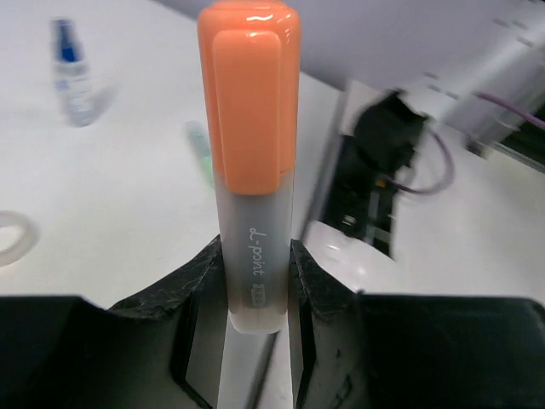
> Next, the distance between the surface at (130,89) and the surface at (106,86).
0.032 metres
> Next, the distance between the surface at (335,143) and the surface at (95,261).
0.403 metres
> Next, the distance between the surface at (261,397) and the surface at (381,146).
0.306 metres
> camera to the surface at (381,146) distance pls
0.406 metres
> The surface at (24,162) and the surface at (130,89): which of them is farther from the lens?
the surface at (130,89)
> Is the surface at (106,86) or the surface at (95,261) the nearer one?
the surface at (95,261)
> Which is the closer of the two, the surface at (261,397) or the surface at (335,143)?
the surface at (261,397)
